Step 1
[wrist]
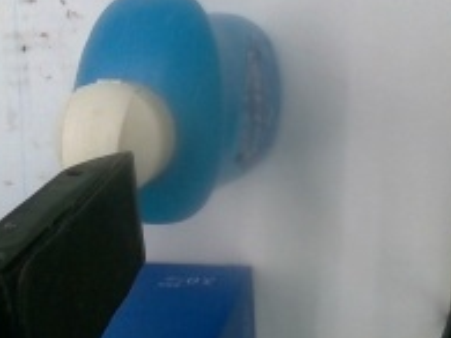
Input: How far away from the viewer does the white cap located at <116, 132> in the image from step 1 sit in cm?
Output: The z-distance from the camera to the white cap located at <116, 132> in the image from step 1 is 14.3 centimetres.
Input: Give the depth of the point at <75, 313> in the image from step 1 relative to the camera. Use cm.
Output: From the look of it, the point at <75, 313> in the image from step 1 is 8.0 centimetres from the camera.
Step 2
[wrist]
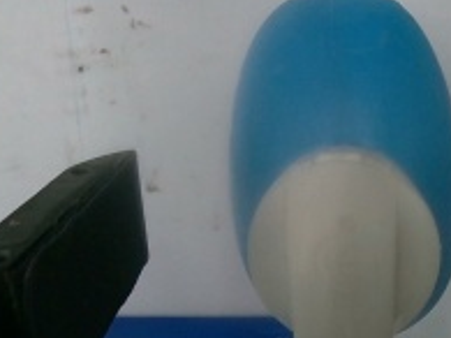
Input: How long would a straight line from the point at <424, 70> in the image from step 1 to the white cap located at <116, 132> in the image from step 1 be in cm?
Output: The 3D distance between the point at <424, 70> in the image from step 1 and the white cap located at <116, 132> in the image from step 1 comes to 22.4 centimetres.
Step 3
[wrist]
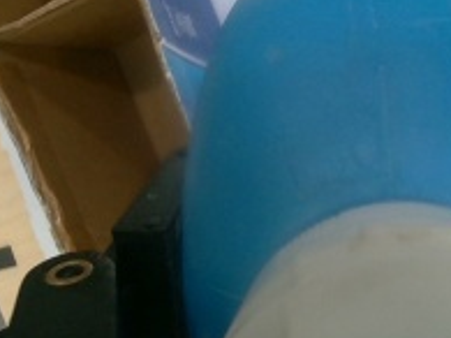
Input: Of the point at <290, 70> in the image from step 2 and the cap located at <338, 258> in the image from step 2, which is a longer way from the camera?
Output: Looking at the point at <290, 70> in the image from step 2 and the cap located at <338, 258> in the image from step 2, the one further back is the point at <290, 70> in the image from step 2.
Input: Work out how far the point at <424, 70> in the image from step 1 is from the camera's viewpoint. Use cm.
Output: The depth of the point at <424, 70> in the image from step 1 is 29.7 centimetres.
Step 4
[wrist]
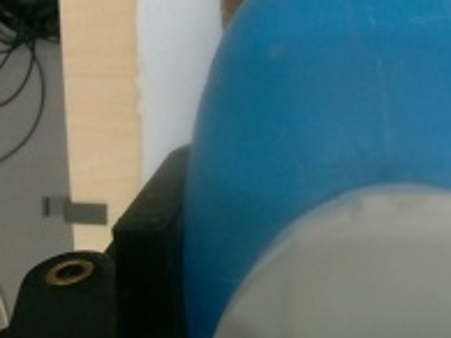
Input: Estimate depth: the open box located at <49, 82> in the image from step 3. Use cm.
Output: Along the camera's viewing axis, the open box located at <49, 82> in the image from step 3 is 33.6 centimetres out.
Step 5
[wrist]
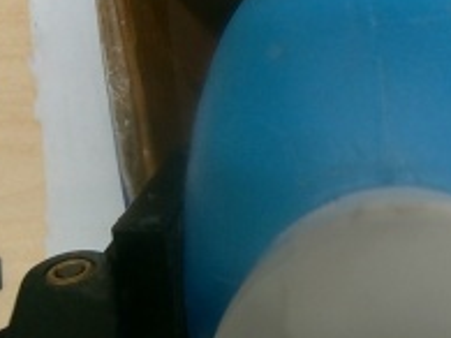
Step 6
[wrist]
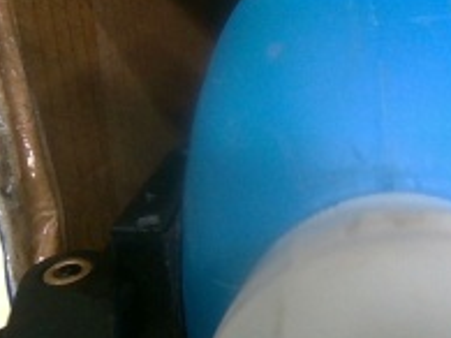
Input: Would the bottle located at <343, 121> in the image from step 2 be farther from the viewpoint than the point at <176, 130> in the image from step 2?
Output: No
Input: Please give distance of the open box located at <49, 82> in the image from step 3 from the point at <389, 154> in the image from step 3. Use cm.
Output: The vector from the open box located at <49, 82> in the image from step 3 to the point at <389, 154> in the image from step 3 has a length of 29.9 centimetres.
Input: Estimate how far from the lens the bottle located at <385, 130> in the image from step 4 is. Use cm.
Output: The depth of the bottle located at <385, 130> in the image from step 4 is 7.5 centimetres.
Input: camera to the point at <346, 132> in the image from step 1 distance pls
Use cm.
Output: The camera depth at the point at <346, 132> in the image from step 1 is 31.7 centimetres.
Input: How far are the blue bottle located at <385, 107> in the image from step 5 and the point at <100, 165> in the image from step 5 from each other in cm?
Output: Straight-line distance, the blue bottle located at <385, 107> in the image from step 5 to the point at <100, 165> in the image from step 5: 23.9 centimetres.
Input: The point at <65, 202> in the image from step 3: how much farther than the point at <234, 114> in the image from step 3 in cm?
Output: The distance from the camera to the point at <65, 202> in the image from step 3 exceeds that to the point at <234, 114> in the image from step 3 by 22.1 centimetres.
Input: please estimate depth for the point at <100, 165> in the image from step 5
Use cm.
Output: The point at <100, 165> in the image from step 5 sits 29.6 centimetres from the camera.
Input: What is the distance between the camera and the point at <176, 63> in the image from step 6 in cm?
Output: The z-distance from the camera to the point at <176, 63> in the image from step 6 is 12.6 centimetres.
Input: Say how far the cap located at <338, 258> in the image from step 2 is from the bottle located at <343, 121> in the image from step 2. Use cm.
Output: Measured in 3D, the distance from the cap located at <338, 258> in the image from step 2 to the bottle located at <343, 121> in the image from step 2 is 3.1 centimetres.
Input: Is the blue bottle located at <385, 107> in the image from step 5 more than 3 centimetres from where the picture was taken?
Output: Yes
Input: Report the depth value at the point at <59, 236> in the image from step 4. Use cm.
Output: The point at <59, 236> in the image from step 4 lies at roughly 124.0 centimetres from the camera.
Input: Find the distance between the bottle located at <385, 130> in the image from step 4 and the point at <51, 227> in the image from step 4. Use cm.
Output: Straight-line distance, the bottle located at <385, 130> in the image from step 4 to the point at <51, 227> in the image from step 4: 124.7 centimetres.
